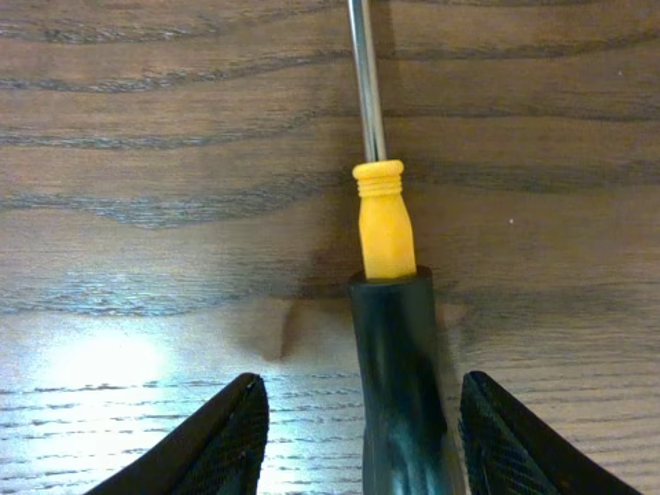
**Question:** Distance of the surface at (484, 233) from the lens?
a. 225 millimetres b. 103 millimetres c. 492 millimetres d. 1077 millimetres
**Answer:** b

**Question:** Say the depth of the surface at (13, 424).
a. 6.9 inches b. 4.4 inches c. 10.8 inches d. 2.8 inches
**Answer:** b

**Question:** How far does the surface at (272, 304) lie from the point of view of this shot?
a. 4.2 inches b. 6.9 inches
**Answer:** a

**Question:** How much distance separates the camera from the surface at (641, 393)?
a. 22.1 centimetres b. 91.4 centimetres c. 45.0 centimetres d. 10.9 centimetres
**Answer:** d

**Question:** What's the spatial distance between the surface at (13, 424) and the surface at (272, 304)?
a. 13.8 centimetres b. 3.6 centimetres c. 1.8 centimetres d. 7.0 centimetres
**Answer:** d

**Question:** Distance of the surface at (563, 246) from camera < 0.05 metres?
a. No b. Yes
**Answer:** a

